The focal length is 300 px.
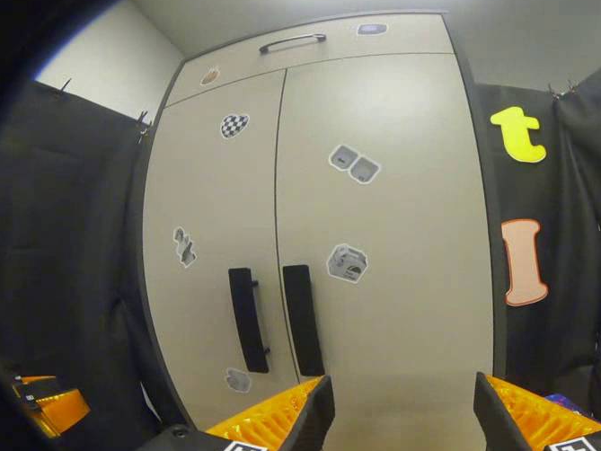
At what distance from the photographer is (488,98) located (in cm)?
76.4

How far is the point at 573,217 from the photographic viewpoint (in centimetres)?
58.5

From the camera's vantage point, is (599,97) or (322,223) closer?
(322,223)

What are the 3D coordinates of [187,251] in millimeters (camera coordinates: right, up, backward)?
(-164, -34, -389)

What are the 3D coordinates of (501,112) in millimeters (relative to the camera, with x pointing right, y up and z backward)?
(624, 468, -738)

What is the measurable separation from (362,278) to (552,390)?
0.886 metres

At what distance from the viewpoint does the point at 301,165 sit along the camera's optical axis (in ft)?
1.134

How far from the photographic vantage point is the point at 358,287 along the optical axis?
30.2cm

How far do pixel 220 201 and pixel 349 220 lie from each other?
0.178 metres

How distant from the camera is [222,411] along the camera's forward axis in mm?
355

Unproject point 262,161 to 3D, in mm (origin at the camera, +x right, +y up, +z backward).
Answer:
(-53, 92, -366)

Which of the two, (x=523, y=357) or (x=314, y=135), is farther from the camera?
(x=523, y=357)

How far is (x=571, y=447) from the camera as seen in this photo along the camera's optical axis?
30 millimetres

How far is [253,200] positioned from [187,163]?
0.151 metres

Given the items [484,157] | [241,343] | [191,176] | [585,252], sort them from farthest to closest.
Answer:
[585,252] > [191,176] > [241,343] > [484,157]

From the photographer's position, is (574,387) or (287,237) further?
(574,387)

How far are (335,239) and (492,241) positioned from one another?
173 millimetres

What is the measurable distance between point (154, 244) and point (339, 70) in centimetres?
38.5

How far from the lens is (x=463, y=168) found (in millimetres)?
277

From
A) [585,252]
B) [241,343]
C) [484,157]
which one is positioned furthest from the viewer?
[585,252]

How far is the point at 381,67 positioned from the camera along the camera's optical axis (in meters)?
0.333

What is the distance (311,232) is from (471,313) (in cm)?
20.6

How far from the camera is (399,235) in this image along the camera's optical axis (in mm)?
293
